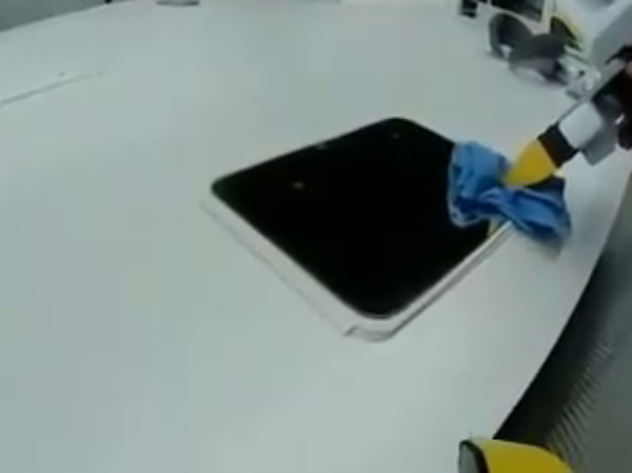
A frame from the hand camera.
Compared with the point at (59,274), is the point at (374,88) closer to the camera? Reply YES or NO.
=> NO
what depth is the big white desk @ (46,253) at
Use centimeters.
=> Approx. 25.5 cm
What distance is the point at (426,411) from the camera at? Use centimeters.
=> Approx. 20.0 cm
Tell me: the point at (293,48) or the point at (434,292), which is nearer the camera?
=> The point at (434,292)
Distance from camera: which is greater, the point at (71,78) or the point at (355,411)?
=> The point at (71,78)
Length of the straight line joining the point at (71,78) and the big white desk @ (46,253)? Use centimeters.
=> Approx. 40.4 cm
